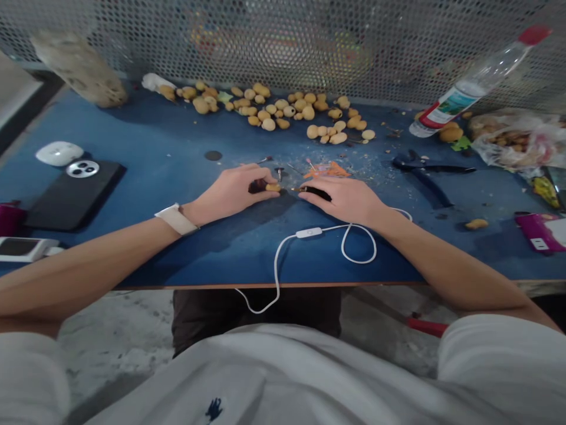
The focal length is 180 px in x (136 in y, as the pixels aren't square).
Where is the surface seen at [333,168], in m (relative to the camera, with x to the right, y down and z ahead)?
(0.103, -0.122, 0.381)

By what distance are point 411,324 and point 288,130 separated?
1460 millimetres

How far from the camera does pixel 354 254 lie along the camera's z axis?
302 mm

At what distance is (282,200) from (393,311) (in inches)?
48.89

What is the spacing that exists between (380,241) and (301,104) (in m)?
0.434

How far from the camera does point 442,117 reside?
402 mm

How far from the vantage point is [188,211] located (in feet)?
0.819

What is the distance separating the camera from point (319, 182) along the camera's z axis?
0.976 ft

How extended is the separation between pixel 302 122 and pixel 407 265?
1.489 ft

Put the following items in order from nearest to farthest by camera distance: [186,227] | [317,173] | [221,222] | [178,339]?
[186,227] < [221,222] < [317,173] < [178,339]

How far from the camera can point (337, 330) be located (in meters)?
0.507

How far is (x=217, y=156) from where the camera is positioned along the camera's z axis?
364 mm

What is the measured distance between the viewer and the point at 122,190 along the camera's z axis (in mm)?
313

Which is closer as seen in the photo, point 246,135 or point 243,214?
point 243,214

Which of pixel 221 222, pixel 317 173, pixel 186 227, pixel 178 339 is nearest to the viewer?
pixel 186 227

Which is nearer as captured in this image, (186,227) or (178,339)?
(186,227)

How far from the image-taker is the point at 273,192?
12.42 inches

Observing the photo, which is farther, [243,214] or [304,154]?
[304,154]

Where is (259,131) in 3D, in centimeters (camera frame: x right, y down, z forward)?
(-5.2, -23.8, 41.1)

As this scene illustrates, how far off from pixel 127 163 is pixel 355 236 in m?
0.444

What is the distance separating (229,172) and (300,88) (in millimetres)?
387

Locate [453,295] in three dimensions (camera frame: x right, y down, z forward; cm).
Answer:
(23.8, 15.3, 25.3)

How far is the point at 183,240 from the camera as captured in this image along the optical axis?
0.286m
